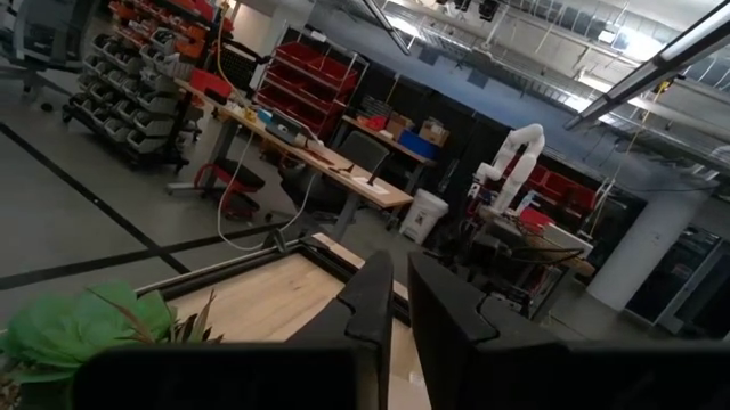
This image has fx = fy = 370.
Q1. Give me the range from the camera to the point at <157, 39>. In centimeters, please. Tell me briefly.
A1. Close to 293 cm.

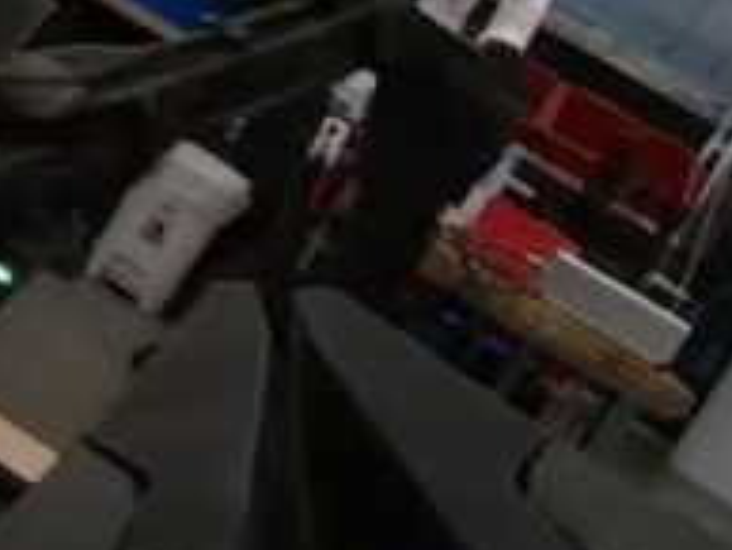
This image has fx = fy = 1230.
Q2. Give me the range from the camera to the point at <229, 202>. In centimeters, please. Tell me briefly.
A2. Close to 428 cm.

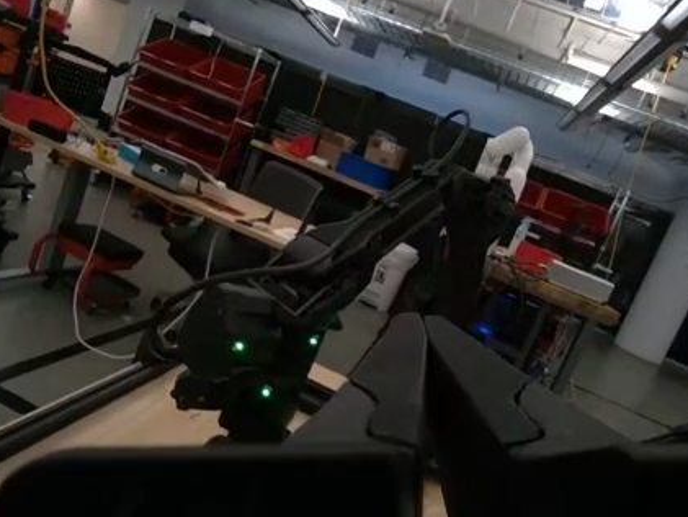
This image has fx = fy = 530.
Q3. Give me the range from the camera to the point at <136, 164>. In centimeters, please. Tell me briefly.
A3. Close to 255 cm.

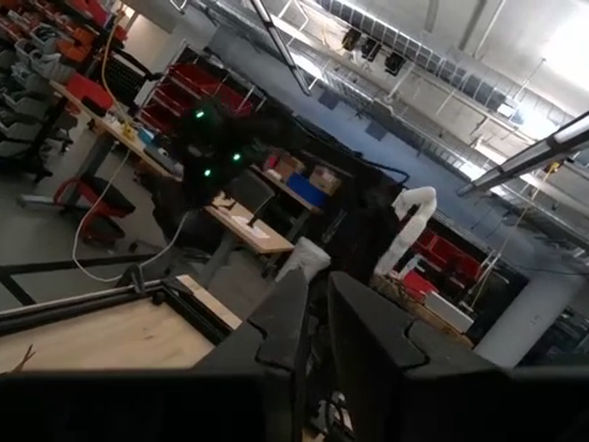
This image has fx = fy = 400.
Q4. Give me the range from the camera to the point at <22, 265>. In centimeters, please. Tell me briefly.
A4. Close to 215 cm.

